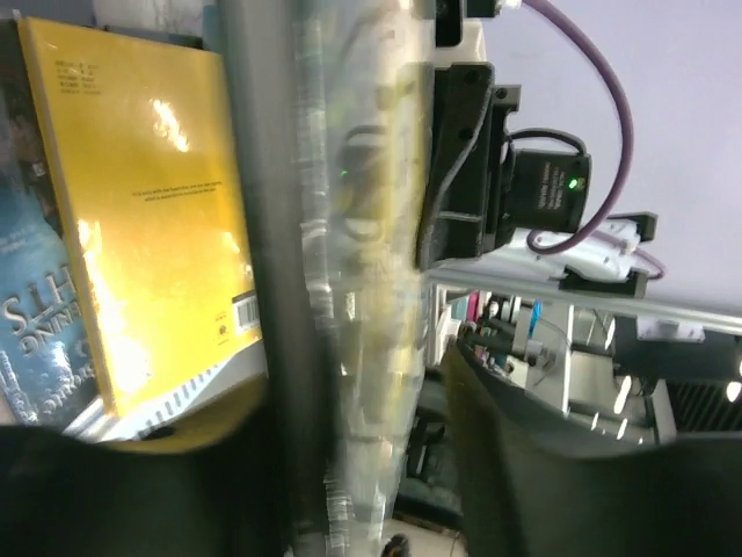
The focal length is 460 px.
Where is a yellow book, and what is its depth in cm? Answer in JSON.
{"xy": [132, 109], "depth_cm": 25.9}
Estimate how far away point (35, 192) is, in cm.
22.6
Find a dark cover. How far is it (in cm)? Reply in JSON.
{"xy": [48, 382], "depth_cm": 23.6}
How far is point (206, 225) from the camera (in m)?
0.317
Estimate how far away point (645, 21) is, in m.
0.604
